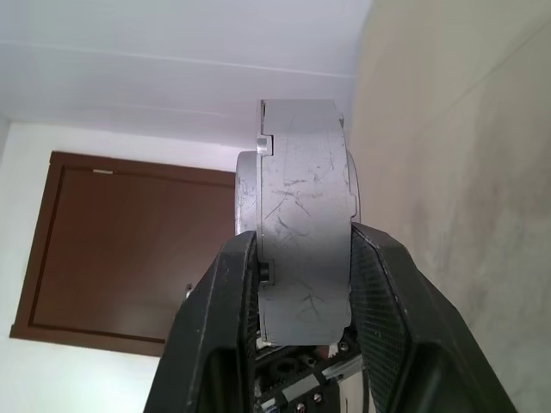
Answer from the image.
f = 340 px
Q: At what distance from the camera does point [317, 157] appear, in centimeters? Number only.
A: 10.0
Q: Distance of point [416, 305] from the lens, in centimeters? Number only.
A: 6.4
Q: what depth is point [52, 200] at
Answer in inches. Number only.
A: 55.5
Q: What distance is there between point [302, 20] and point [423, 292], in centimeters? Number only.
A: 88.4
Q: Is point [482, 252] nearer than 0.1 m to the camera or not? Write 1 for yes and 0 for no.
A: 0
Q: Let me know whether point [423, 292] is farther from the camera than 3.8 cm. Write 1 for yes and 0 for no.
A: 1
